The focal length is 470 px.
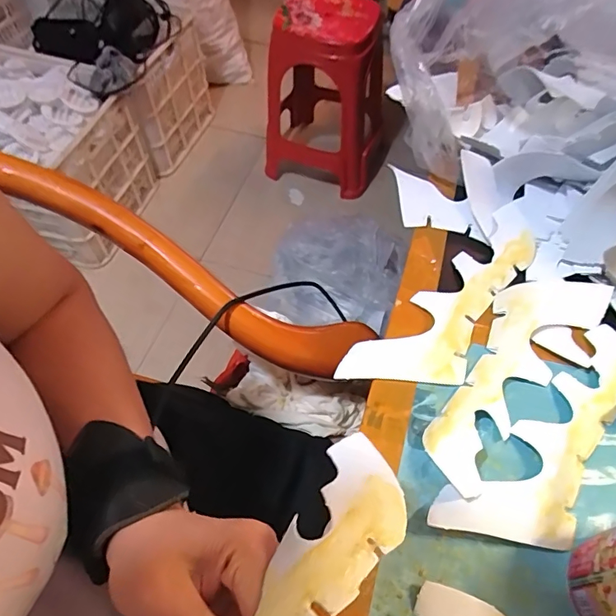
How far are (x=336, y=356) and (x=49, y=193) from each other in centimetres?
29.8

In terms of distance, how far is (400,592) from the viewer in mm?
254

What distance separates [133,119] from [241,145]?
1.259 ft

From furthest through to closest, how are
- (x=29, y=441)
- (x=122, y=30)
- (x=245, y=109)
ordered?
(x=245, y=109) → (x=122, y=30) → (x=29, y=441)

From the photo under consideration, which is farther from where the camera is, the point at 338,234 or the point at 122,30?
the point at 122,30

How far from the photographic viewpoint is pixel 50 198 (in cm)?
47.1

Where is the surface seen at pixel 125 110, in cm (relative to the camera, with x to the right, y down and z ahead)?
(-46.0, -48.9, 136.5)

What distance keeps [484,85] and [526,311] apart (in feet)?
1.02

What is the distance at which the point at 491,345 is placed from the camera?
35.4cm

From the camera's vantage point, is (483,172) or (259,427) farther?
(259,427)

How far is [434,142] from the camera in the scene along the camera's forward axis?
45.3 centimetres

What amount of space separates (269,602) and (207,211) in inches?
64.64

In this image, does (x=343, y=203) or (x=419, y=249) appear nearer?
(x=419, y=249)

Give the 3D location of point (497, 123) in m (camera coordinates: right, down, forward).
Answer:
(0.192, -0.178, 0.482)

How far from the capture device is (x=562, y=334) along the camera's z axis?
0.36 meters

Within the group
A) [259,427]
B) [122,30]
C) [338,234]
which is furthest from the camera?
[122,30]

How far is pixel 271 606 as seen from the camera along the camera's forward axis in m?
0.17

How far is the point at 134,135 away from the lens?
1414 millimetres

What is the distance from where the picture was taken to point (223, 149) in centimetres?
171.0

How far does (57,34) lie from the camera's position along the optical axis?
1349mm

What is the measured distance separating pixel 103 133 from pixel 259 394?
3.473 ft

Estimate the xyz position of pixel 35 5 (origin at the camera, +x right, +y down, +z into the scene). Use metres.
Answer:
(-0.749, -0.821, 1.556)

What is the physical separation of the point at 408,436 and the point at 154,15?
145.4 centimetres
